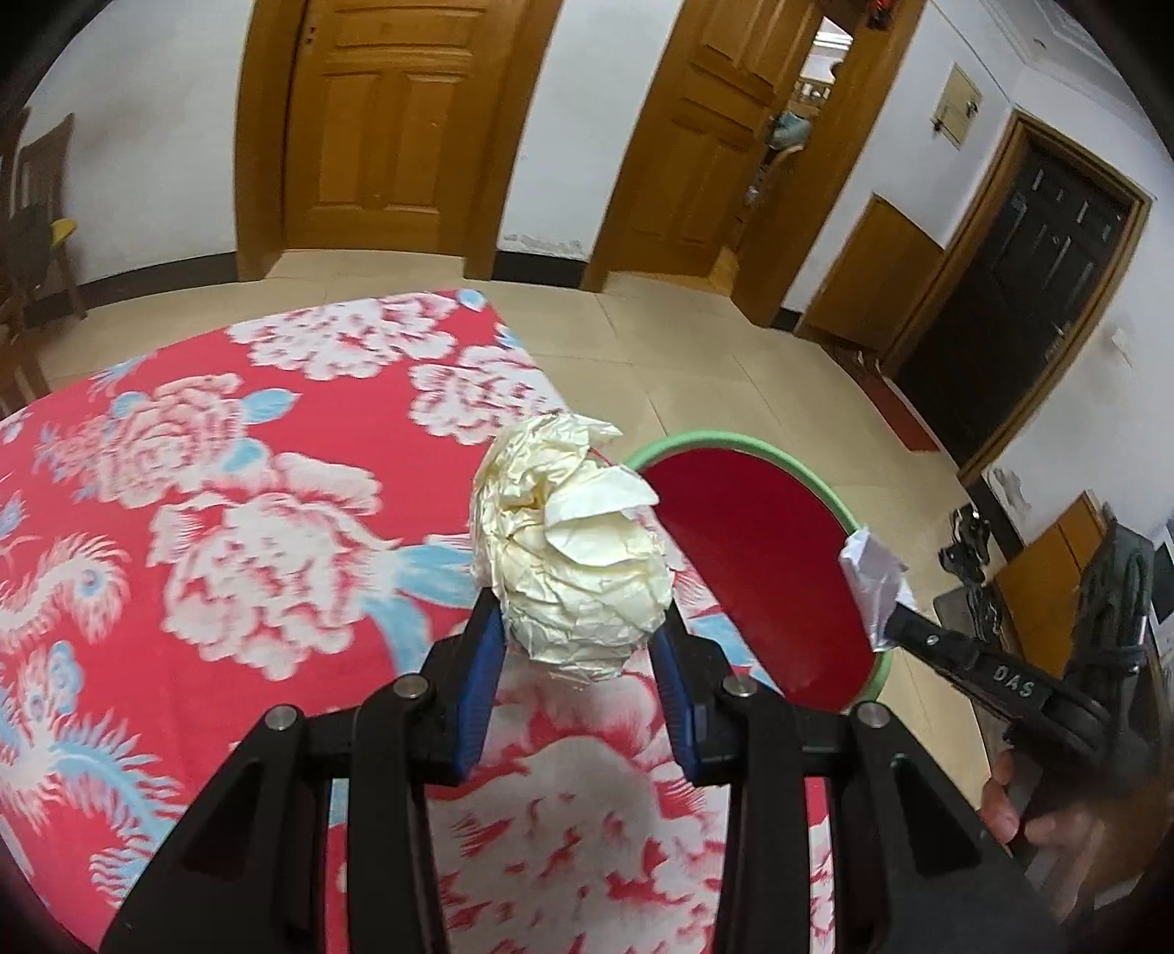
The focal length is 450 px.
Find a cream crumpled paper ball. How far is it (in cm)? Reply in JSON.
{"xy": [574, 558], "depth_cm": 10.4}
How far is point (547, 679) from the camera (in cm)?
17.5
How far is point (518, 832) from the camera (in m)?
0.130
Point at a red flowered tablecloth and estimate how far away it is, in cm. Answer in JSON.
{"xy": [220, 515], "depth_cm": 17.3}
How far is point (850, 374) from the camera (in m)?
1.997
